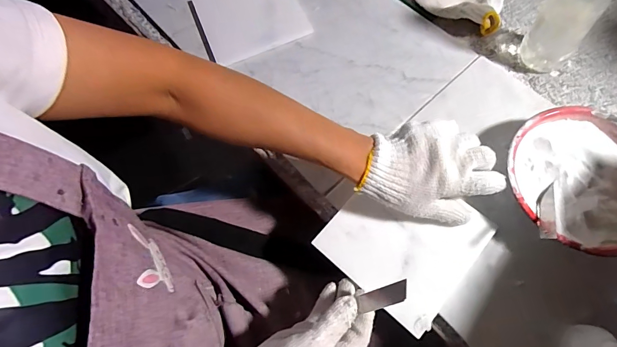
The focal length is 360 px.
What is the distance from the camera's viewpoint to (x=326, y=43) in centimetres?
54.1

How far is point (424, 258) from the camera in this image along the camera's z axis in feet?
1.29

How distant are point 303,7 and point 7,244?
1.646 ft

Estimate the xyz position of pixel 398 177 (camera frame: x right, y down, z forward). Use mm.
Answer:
(92, 3, 355)

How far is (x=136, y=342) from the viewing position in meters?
0.26

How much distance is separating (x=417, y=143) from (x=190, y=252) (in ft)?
1.02

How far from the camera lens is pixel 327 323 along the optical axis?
1.154 feet

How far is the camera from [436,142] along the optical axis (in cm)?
34.8

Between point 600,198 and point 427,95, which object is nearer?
point 600,198

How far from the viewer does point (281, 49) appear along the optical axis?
55.0 cm

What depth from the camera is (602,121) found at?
384 millimetres

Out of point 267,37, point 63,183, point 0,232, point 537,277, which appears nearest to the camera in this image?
point 0,232

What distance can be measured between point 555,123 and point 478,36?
0.19 m

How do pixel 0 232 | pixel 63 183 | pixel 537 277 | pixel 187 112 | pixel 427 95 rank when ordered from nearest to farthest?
1. pixel 0 232
2. pixel 63 183
3. pixel 187 112
4. pixel 537 277
5. pixel 427 95

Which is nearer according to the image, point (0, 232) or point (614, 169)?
point (0, 232)

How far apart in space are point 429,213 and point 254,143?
0.19 meters

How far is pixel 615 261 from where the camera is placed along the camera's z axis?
366 millimetres

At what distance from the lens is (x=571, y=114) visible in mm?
390

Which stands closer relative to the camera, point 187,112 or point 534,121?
point 187,112

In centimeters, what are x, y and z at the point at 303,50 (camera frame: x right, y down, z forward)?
(-0.5, -18.6, 54.4)

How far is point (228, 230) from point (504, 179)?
345 millimetres

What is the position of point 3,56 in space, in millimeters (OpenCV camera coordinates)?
(-170, -66, 222)

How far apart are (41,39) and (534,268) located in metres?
0.48
